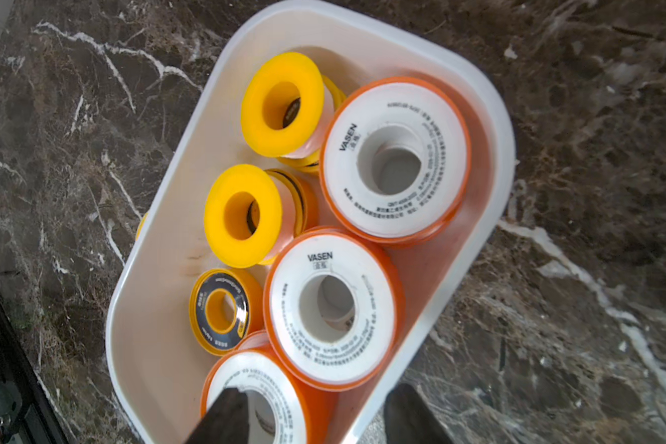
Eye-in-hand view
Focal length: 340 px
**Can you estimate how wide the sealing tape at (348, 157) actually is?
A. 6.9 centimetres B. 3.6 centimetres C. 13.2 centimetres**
A

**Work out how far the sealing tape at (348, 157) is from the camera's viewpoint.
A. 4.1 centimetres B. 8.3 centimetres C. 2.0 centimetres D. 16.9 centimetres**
D

